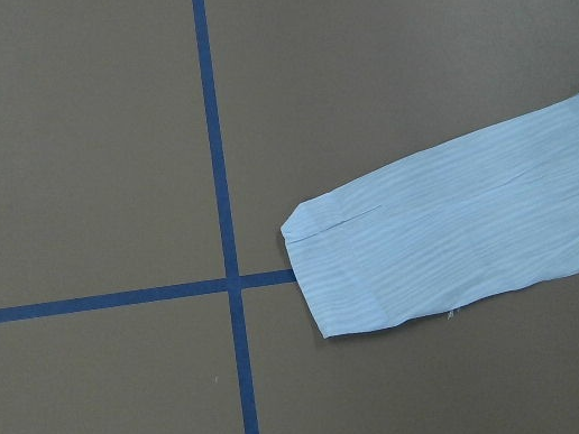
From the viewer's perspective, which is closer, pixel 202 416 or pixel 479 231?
pixel 202 416

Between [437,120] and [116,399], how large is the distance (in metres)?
0.327

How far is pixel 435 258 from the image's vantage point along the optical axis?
1.327ft

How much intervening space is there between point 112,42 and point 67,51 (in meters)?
0.037

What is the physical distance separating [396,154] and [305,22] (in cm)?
13.6

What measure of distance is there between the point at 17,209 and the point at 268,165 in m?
0.197

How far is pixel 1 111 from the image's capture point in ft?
1.330

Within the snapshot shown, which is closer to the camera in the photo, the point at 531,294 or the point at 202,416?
the point at 202,416

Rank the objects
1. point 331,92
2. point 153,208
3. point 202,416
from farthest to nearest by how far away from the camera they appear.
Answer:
point 331,92, point 153,208, point 202,416

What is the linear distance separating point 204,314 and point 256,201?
9.4cm

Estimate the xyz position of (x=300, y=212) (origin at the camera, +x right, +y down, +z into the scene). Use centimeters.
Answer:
(0.8, -0.3, 40.4)

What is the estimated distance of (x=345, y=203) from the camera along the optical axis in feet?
1.341

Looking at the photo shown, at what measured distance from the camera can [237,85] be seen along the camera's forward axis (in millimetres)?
423

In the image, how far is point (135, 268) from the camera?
0.389 meters

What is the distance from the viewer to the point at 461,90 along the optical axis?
17.16 inches

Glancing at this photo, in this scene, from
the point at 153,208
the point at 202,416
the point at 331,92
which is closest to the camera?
the point at 202,416

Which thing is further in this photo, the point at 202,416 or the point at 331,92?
the point at 331,92

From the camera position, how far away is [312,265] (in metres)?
0.397

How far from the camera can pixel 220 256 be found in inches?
15.57

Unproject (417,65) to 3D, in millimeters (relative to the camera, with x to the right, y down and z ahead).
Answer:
(107, -126, 438)

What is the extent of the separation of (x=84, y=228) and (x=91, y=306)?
0.060 m

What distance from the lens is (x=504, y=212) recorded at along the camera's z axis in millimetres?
416

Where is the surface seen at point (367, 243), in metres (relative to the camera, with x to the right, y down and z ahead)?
(0.059, 0.021, 0.403)
